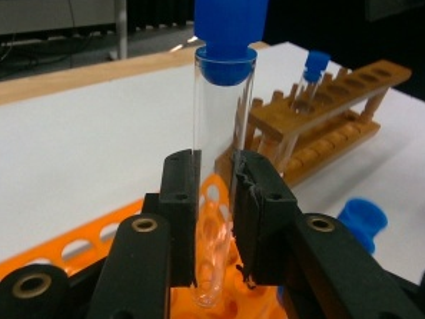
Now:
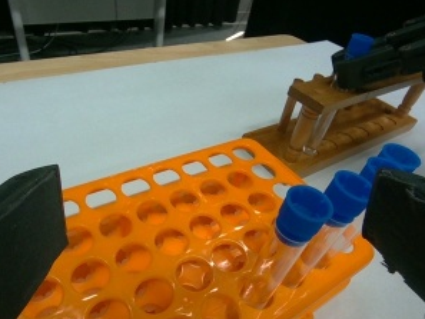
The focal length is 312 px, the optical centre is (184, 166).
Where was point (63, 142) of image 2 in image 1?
[6, 188]
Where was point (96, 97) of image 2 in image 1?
[44, 129]
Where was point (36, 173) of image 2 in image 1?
on the gripper
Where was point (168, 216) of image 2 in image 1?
hidden
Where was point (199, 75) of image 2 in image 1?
[158, 91]
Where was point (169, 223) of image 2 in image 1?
hidden
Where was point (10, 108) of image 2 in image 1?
out of view
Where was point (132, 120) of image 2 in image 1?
[84, 153]
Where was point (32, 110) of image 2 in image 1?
out of view
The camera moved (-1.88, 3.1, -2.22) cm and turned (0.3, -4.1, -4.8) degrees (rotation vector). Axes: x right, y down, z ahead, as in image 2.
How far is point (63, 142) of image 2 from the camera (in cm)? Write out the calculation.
In image 1: (6, 188)
Lens distortion: small
Corrected for the turn = (6, 188) rotated by (-0.3, 4.1, 4.8) degrees = (33, 175)
Disparity in y = 175 - 142 = 33 px
Pixels from centre = 175 - 166 = 9 px
Depth = (focal length × move down - pixels from centre × move ahead) / disparity = (312 × 3.1 - 9 × (-2.22)) / 33 = (967.2 - (-19.98)) / 33 = 987.18 / 33 = 29.9 cm
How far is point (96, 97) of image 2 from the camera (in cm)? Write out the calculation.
In image 1: (44, 129)
Lens distortion: small
Corrected for the turn = (44, 129) rotated by (-0.3, 4.1, 4.8) degrees = (73, 121)
Disparity in y = 121 - 97 = 24 px
Pixels from centre = 121 - 166 = -45 px
Depth = (focal length × move down - pixels from centre × move ahead) / disparity = (312 × 3.1 - (-45) × (-2.22)) / 24 = (967.2 - 99.9) / 24 = 867.3 / 24 = 36.1 cm
